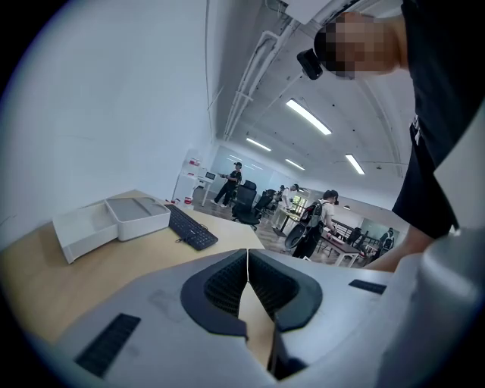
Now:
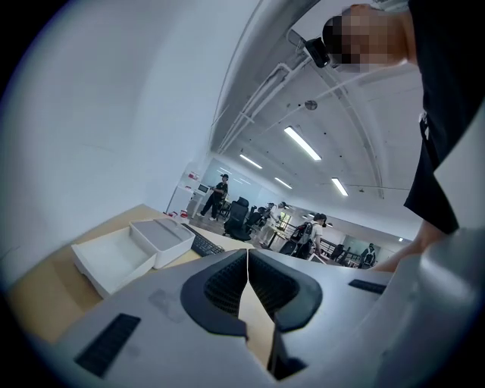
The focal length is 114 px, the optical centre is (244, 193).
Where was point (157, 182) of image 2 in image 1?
[149, 168]
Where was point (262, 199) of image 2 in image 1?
[274, 183]
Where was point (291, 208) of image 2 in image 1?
[306, 191]
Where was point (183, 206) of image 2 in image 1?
[187, 193]
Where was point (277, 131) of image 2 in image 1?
[280, 107]
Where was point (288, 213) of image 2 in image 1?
[303, 196]
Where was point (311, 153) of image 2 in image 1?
[319, 127]
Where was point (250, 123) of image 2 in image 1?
[249, 101]
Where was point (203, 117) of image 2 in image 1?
[192, 100]
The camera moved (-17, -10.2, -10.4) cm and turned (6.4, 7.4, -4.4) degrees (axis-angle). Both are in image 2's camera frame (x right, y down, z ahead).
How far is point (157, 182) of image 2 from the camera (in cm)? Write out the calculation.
Same point in image 1: (149, 168)
Lens distortion: too large to triangulate
Depth ≈ 83.2 cm
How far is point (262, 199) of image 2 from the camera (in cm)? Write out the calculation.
Same point in image 1: (274, 183)
Lens distortion: small
Without the rotation = (274, 183) rotated by (-6.4, -7.4, 4.4) degrees = (259, 198)
Parallax in x = 259 - 262 = -3 px, too small to triangulate
Depth ≈ 530.2 cm
